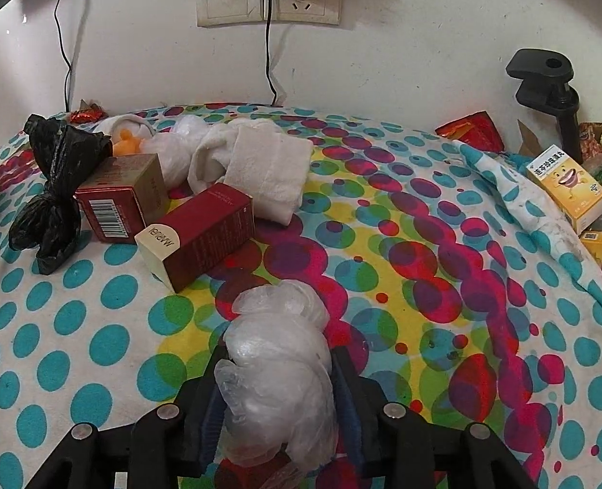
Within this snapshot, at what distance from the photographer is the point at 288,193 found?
17.2 cm

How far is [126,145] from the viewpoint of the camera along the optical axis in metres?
0.184

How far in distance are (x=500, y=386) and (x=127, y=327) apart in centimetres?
19.7

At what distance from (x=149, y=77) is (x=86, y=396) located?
0.412m

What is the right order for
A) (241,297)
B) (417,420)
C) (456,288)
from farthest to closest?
(456,288), (241,297), (417,420)

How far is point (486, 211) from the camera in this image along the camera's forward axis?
0.695ft

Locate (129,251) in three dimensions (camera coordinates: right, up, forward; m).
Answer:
(-0.109, -0.002, 0.168)

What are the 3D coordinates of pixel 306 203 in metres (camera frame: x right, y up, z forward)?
(0.004, 0.029, 0.207)

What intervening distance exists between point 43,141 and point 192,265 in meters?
0.150

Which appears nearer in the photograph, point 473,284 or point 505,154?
point 473,284

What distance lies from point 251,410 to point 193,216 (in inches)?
4.05

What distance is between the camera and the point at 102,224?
0.524ft

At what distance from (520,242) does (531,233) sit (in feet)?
0.061

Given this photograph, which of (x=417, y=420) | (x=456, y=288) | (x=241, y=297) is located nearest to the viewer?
(x=417, y=420)

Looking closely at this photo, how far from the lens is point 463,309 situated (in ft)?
0.485

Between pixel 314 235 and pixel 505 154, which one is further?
pixel 505 154

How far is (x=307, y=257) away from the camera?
170mm

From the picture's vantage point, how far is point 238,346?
3.88 inches

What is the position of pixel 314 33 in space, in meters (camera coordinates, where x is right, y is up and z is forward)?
(0.021, 0.247, 0.281)

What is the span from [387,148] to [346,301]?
0.641 ft

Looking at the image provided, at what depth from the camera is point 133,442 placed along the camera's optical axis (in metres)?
0.052

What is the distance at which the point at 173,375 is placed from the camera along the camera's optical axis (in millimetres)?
115
